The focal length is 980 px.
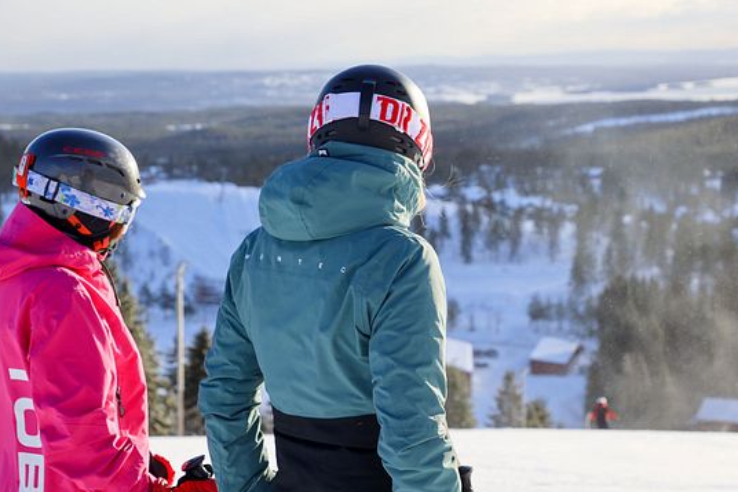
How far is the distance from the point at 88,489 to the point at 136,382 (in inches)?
10.8

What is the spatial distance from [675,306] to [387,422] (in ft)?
209

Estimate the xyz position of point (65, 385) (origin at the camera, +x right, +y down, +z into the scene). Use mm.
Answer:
(-616, 282, 1961)

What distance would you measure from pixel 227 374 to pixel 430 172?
61 centimetres

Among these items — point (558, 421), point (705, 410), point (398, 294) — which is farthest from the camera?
point (558, 421)

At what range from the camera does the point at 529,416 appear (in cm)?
3807

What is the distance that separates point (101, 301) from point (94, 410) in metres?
0.25

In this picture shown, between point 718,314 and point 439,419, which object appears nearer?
point 439,419

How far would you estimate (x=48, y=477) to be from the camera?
2.06 m

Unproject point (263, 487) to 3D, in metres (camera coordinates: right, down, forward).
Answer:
(-0.23, 0.52, 2.08)

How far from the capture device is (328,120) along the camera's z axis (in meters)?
1.88

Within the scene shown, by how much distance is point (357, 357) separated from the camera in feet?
5.73

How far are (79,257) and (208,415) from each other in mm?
452

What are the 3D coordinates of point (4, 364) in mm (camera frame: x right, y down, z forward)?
(-782, 254, 2073)

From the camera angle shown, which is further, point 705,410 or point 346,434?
point 705,410

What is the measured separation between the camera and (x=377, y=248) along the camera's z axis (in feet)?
5.61

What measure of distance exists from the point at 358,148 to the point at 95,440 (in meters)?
0.80

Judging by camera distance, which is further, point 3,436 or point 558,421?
point 558,421

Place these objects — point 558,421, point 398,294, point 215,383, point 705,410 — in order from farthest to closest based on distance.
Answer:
point 558,421
point 705,410
point 215,383
point 398,294

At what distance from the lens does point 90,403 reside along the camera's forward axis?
1.97m

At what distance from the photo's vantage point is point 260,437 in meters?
2.10

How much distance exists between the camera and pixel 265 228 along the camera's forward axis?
187 centimetres

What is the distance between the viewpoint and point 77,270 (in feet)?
6.93
